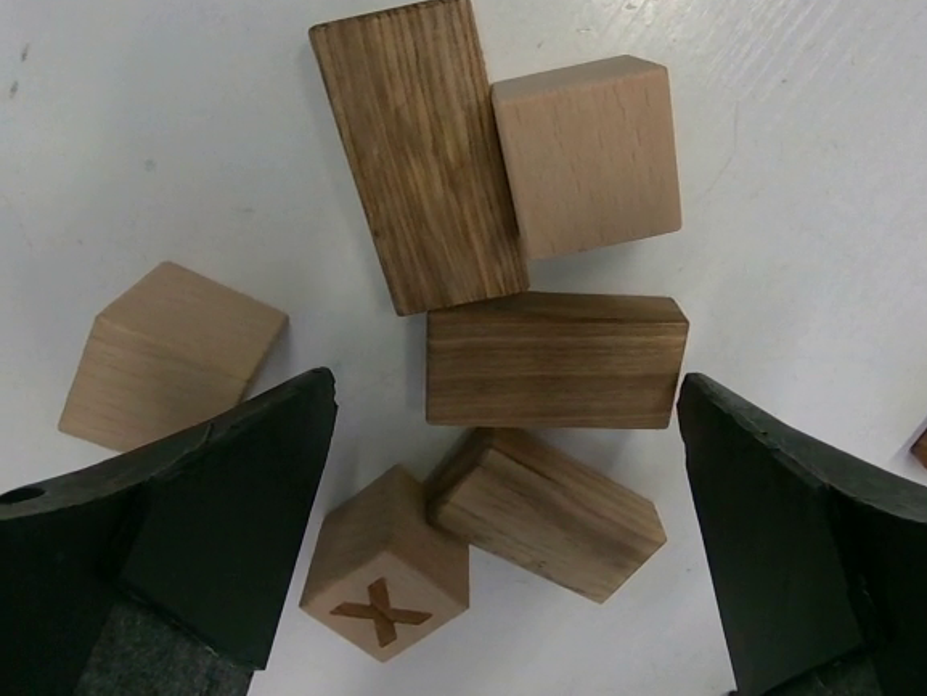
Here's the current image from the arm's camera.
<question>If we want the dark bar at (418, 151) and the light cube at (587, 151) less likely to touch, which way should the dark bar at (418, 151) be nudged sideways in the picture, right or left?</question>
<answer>left</answer>
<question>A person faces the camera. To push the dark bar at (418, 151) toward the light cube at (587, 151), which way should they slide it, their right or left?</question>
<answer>left</answer>
